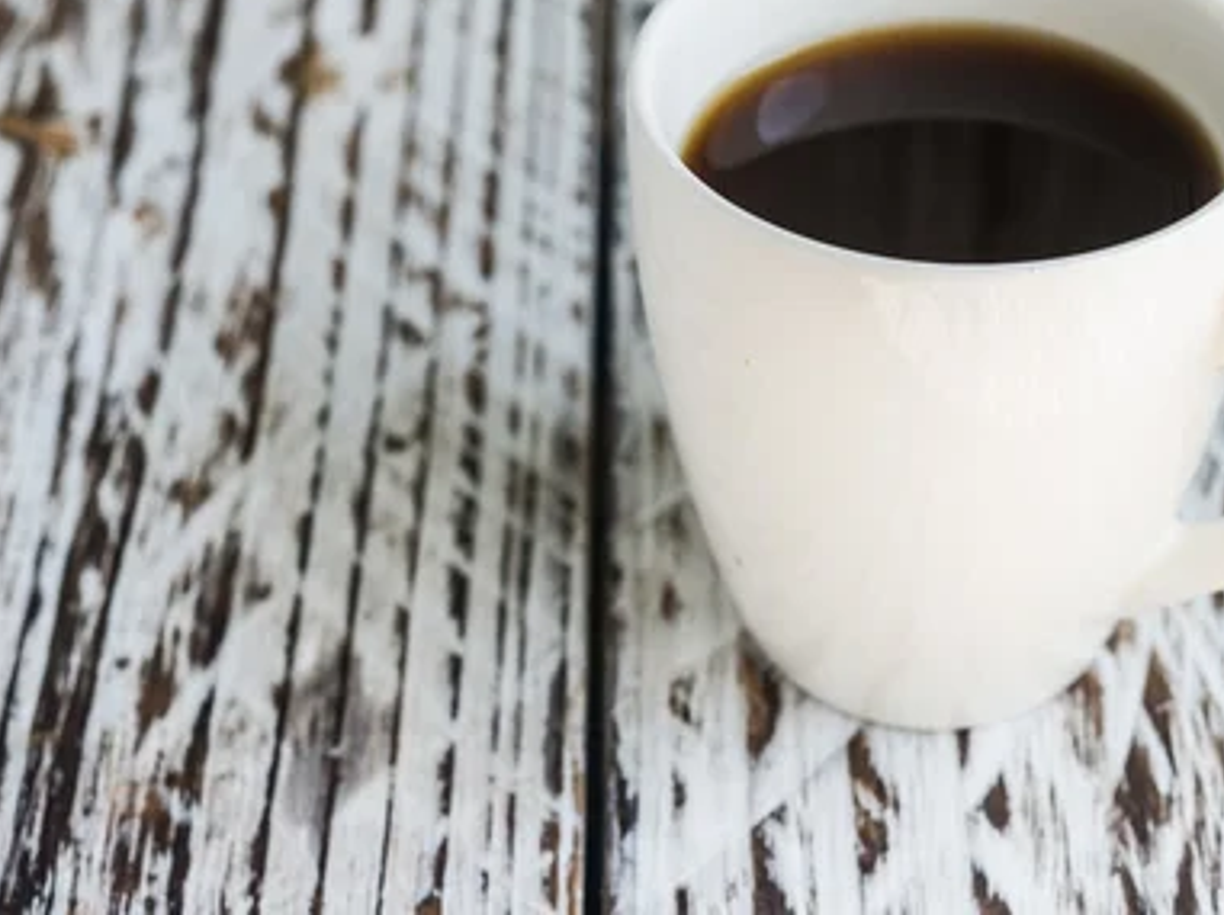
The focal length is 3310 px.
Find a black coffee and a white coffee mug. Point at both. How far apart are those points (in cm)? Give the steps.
Black coffee: at (955, 146), depth ≈ 46.8 cm
White coffee mug: at (1000, 383), depth ≈ 41.8 cm
Difference in the image plane ≈ 3.2 cm
Depth difference = 46.8 - 41.8 = 5.0 cm
Distance = √(difference in the image plane² + depth difference²) = √(3.2² + 5.0²) = 5.9 cm
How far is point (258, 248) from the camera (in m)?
0.554
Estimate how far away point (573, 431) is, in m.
0.520
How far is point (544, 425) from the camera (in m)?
0.521
